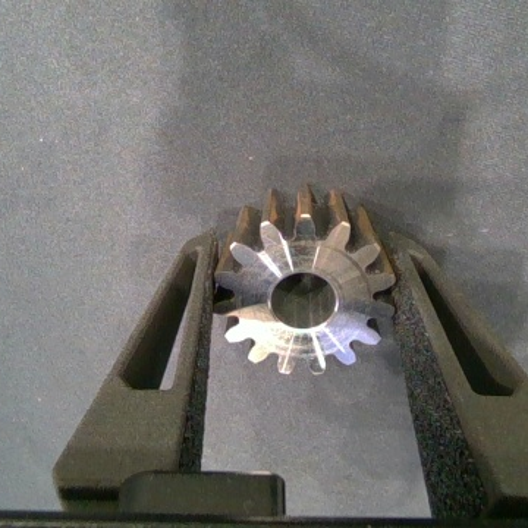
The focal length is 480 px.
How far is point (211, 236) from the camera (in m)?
0.12
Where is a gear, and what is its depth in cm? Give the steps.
Location: (304, 307)
Opposite edges: (216, 280), (393, 280)
Size in the image = 393 - 216 = 177 px
Actual size ≈ 4.0 cm
Depth = focal length · actual size / size in the image = 480 · 4.0 / 177 = 10.8 cm
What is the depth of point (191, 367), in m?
0.08
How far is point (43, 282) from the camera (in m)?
0.14
